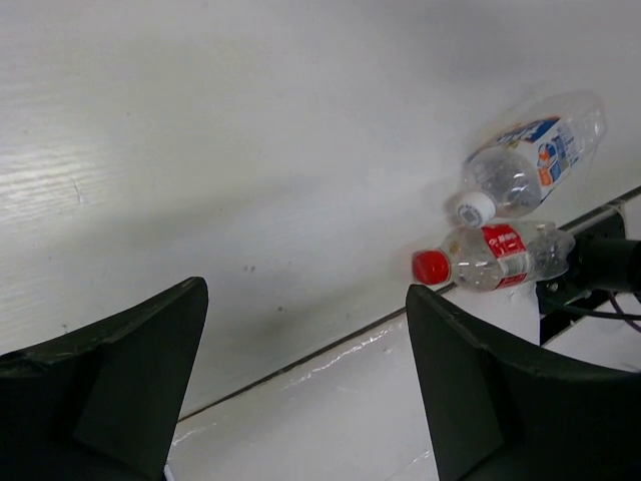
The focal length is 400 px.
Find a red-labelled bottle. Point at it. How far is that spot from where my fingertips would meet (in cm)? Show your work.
Where the fingertips would meet: at (304, 288), depth ≈ 14.9 cm
Red-labelled bottle: at (497, 256), depth ≈ 34.5 cm
Forward = object depth - fingertip depth = 34.5 - 14.9 = 19.6 cm
Right of the fingertips ≈ 16.2 cm
Down from the fingertips ≈ -0.6 cm
Straight-line distance = √(forward² + right² + down²) = √(19.6² + 16.2² + (-0.6)²) = 25.4 cm
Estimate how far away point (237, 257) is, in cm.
27.9
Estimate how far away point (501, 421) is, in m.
0.069
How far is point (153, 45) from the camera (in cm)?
24.3
